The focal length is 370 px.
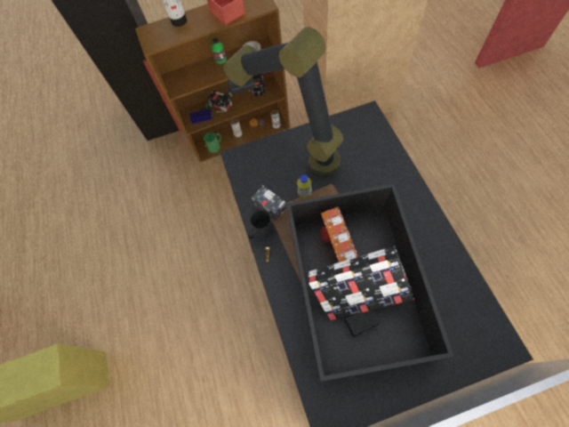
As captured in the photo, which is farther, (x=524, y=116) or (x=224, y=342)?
(x=524, y=116)

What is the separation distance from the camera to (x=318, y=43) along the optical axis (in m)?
1.12

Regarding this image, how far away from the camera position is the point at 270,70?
1266mm

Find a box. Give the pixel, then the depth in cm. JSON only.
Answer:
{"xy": [269, 203], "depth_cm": 145.9}

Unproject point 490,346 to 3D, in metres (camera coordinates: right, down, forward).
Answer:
(0.695, 0.449, 1.240)

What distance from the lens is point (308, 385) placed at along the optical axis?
1.23 meters

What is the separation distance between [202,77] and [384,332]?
154.6 cm

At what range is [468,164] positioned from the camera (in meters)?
2.28

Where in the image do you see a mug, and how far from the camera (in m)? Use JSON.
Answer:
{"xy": [260, 222], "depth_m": 1.500}

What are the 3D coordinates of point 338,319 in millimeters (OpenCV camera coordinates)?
(192, 380, 1313)

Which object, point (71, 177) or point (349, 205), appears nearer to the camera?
point (349, 205)

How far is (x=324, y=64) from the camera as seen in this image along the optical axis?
195.5 centimetres

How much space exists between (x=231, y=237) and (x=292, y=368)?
42.20 inches

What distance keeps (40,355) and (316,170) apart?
1426mm

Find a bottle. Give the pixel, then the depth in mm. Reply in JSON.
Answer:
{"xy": [304, 187], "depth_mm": 1456}

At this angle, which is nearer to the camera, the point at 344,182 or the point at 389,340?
the point at 389,340

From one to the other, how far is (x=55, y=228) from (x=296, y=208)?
1.77 meters

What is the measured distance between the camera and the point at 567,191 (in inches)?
84.77

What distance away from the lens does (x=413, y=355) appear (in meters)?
1.24

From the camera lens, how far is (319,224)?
1477 mm
